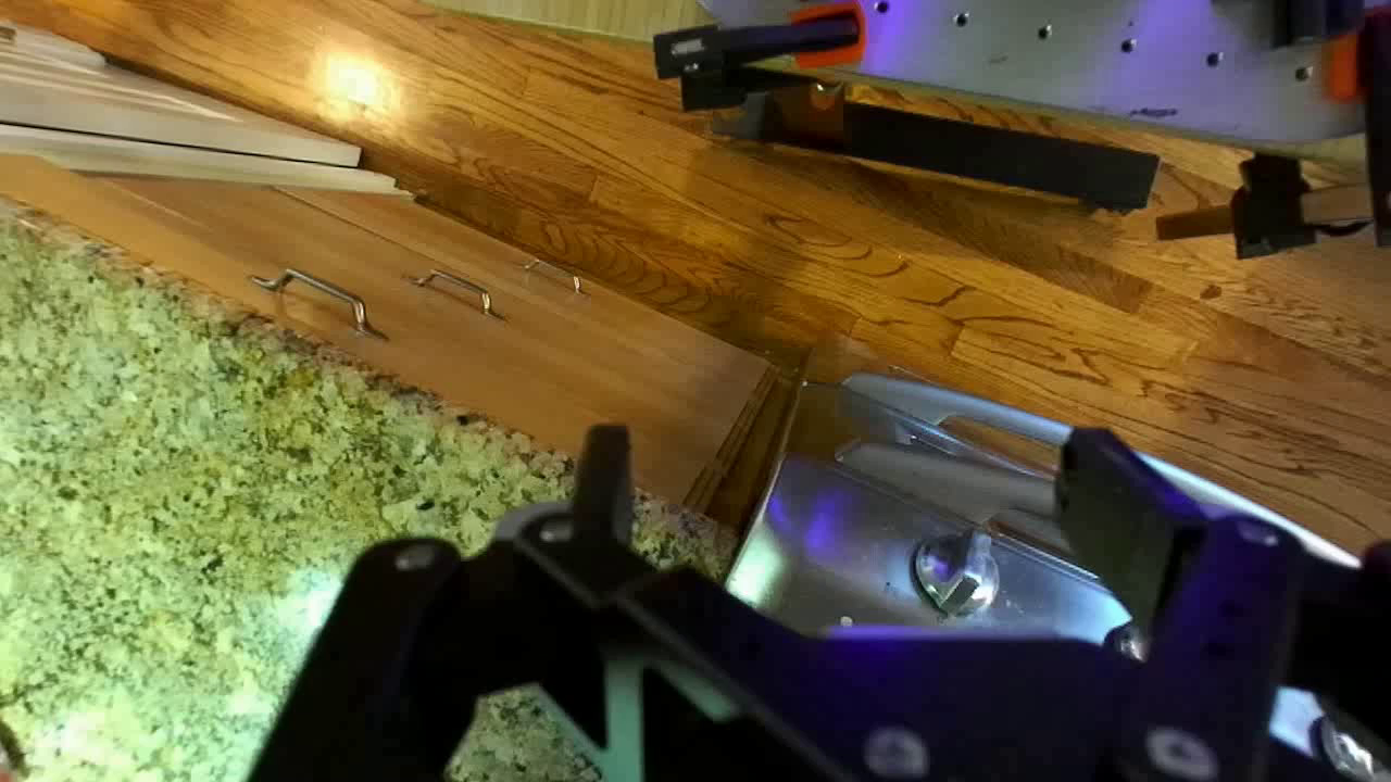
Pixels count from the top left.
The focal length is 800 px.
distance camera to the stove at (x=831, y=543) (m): 0.497
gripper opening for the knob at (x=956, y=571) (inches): 1.9
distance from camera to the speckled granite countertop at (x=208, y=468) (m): 0.556
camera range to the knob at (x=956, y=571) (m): 0.476
